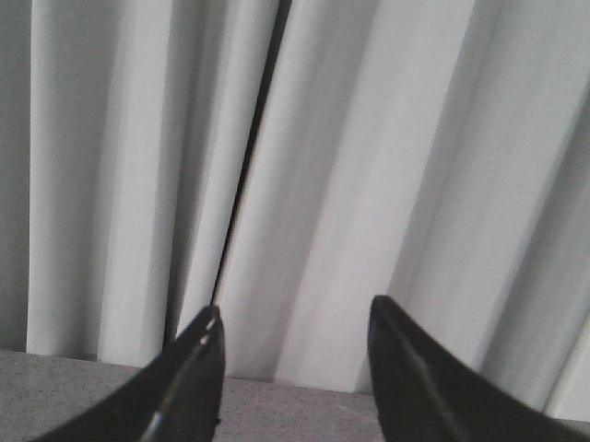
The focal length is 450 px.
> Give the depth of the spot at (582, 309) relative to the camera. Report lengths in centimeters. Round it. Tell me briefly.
Close to 64 centimetres.
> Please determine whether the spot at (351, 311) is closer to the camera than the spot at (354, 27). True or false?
false
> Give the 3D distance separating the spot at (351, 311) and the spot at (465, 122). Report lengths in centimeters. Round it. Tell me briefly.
roughly 30 centimetres
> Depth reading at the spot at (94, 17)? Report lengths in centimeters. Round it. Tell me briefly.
Somewhere near 52 centimetres.
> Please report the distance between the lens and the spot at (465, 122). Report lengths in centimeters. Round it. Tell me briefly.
Close to 60 centimetres.
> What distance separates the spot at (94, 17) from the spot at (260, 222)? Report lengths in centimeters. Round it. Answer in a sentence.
They're about 30 centimetres apart.
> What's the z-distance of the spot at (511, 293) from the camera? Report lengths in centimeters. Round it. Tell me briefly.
64 centimetres or so.
